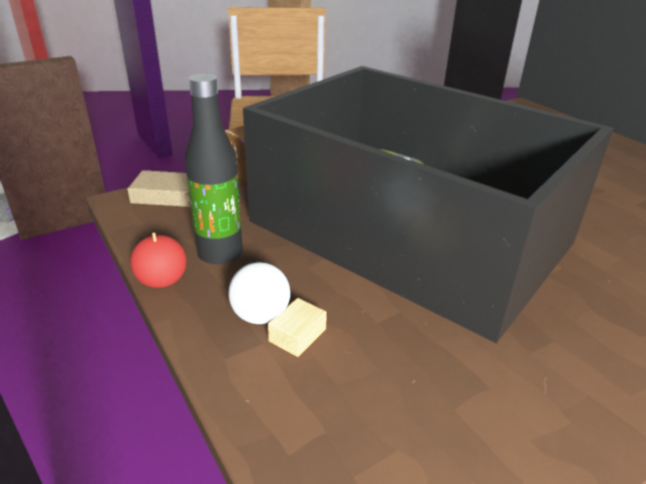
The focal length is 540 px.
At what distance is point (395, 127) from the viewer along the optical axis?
846mm

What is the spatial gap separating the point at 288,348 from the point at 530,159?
423 mm

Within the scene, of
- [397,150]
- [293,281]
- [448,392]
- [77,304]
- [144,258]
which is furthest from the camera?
[77,304]

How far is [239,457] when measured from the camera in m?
0.46

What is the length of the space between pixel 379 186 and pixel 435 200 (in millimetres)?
70

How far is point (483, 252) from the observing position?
54.2 centimetres

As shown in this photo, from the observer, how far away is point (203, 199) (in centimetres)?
63.5

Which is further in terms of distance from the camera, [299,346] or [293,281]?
[293,281]

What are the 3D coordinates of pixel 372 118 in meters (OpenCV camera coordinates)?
(0.081, -0.200, 0.866)

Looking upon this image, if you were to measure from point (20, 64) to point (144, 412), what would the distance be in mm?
1377

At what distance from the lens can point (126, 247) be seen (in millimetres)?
714

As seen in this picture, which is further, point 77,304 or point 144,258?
point 77,304

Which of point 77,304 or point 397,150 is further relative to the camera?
point 77,304

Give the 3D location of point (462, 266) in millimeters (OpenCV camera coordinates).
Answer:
(148, 26, 566)

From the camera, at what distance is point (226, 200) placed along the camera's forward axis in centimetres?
64.2

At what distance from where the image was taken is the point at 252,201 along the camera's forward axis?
0.75m

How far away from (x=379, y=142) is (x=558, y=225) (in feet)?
1.16

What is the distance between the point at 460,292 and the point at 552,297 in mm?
144

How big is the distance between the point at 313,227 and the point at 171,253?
18.2 centimetres

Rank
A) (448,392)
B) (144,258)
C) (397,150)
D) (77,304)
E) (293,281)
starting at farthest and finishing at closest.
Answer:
(77,304)
(397,150)
(293,281)
(144,258)
(448,392)

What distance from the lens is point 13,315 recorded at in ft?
6.25

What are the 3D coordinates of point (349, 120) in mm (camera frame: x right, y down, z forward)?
(43, -195, 860)

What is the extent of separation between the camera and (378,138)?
877 millimetres
